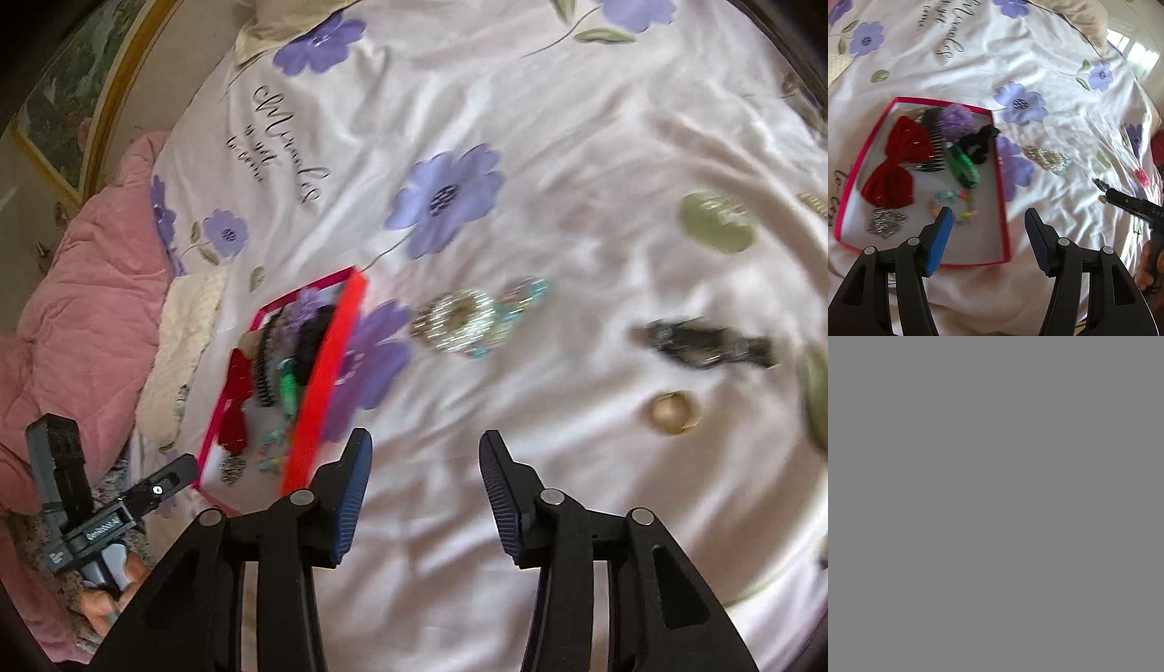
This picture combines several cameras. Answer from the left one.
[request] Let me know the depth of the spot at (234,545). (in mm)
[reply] approx. 61 mm
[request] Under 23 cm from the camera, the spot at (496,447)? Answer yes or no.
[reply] yes
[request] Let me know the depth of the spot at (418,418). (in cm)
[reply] approx. 21.9 cm
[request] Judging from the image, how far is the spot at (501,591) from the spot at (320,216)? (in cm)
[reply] approx. 52.3 cm
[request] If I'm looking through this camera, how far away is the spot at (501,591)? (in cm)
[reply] approx. 11.9 cm
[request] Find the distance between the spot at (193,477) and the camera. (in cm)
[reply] approx. 17.1 cm
